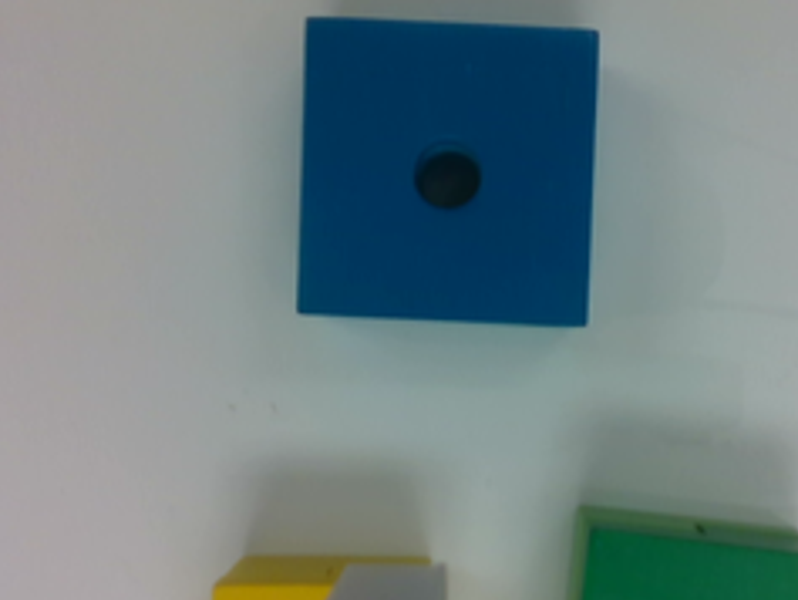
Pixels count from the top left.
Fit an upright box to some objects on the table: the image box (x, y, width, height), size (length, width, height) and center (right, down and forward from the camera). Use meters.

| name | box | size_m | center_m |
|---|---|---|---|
| blue cube | [296, 17, 303, 310] | [0.068, 0.067, 0.028] | [0.013, -0.029, 0.253] |

